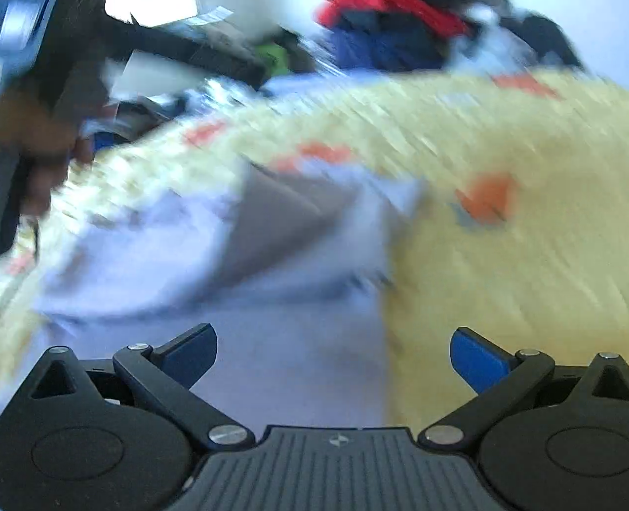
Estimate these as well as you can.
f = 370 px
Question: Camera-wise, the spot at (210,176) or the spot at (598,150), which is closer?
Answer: The spot at (598,150)

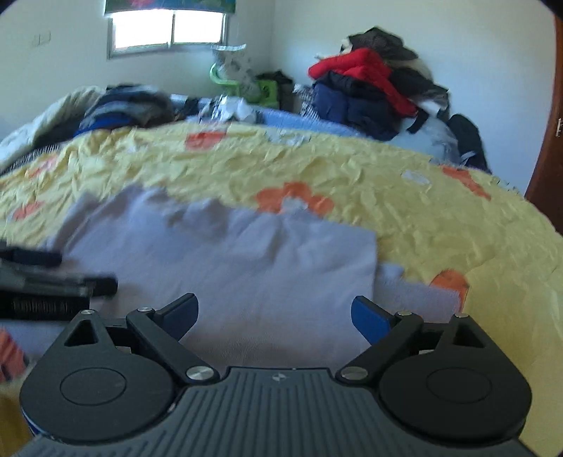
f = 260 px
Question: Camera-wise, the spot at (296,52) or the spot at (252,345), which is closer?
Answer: The spot at (252,345)

